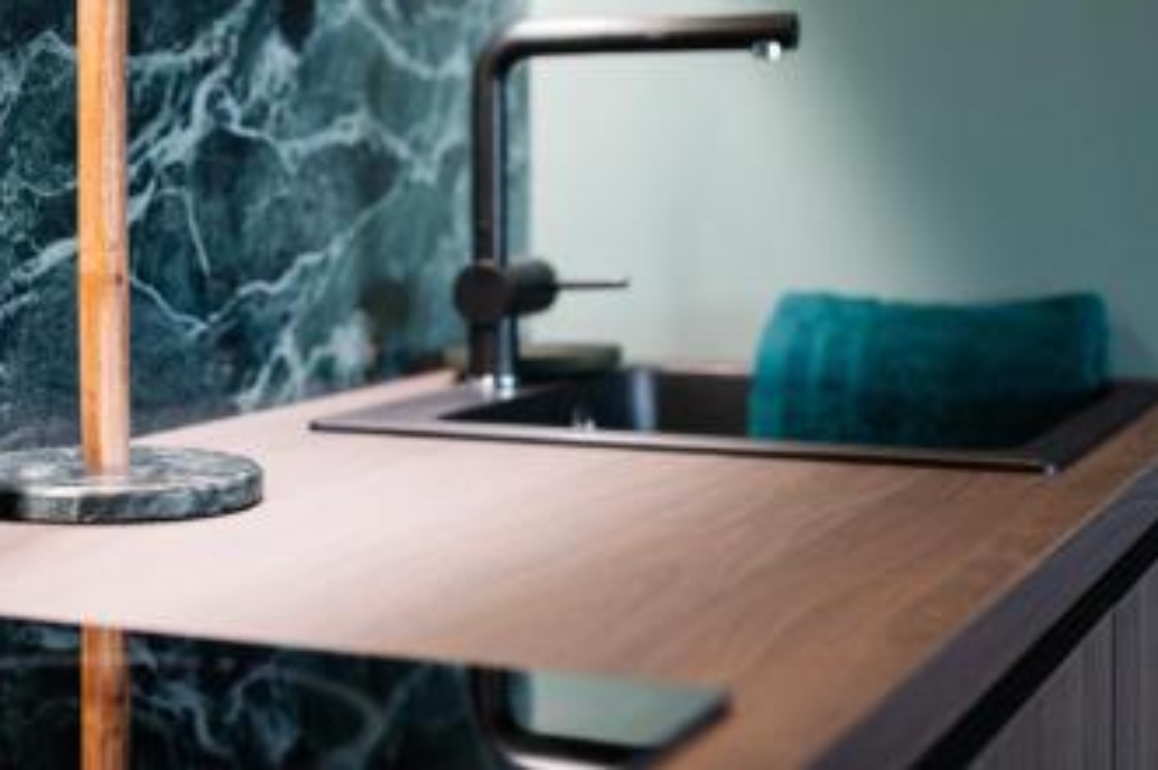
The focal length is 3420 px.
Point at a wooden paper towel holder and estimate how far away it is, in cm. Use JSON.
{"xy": [103, 292], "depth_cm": 179.7}
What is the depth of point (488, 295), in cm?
222.2
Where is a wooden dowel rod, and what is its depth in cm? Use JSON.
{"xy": [99, 194], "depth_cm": 179.1}
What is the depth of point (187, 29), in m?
2.075
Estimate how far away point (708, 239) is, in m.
2.477
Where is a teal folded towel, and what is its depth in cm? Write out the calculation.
Pixel: (925, 369)
Edges: (753, 379), (1103, 358)
Size in the image = sqrt((1103 - 753)^2 + (379 - 358)^2) = 351 px
Real size: about 23.5 cm
Depth = focal length * real size / size in the image = 3420 * 23.5 / 351 = 229.0 cm
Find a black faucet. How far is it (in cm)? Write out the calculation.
Pixel: (502, 54)
Edges: (467, 376), (652, 19)
Size in the image = sqrt((652 - 467)^2 + (376 - 19)^2) = 402 px
Real size: about 26.3 cm
Depth = focal length * real size / size in the image = 3420 * 26.3 / 402 = 223.7 cm
